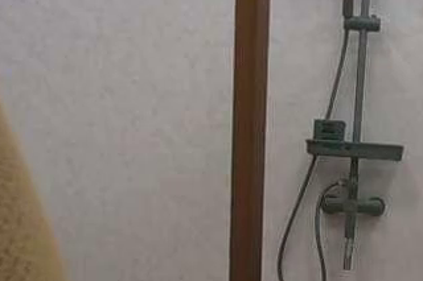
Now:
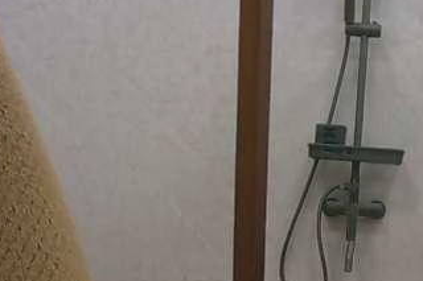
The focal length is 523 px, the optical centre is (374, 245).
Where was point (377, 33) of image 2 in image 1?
[376, 27]
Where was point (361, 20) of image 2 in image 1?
[360, 14]
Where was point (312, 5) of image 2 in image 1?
out of view
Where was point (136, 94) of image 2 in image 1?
[131, 89]
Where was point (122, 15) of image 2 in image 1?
[116, 8]
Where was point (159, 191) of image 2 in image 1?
[155, 188]
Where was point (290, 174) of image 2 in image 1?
[287, 171]
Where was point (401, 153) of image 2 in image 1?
[400, 149]
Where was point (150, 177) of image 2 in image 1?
[145, 174]
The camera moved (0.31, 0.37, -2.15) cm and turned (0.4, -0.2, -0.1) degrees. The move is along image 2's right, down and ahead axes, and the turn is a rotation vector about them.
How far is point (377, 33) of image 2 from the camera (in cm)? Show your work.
Same point in image 1: (376, 27)
Lens distortion: small
Without the rotation = (376, 27) rotated by (-0.4, 0.2, 0.1) degrees = (378, 31)
Disparity in y = 31 - 33 = -2 px, too small to triangulate
Estimated depth ≈ 150.9 cm
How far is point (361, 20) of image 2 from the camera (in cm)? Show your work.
Same point in image 1: (360, 14)
Lens distortion: small
Without the rotation = (360, 14) rotated by (-0.4, 0.2, 0.1) degrees = (362, 18)
Disparity in y = 18 - 20 = -2 px, too small to triangulate
Estimated depth ≈ 152.7 cm
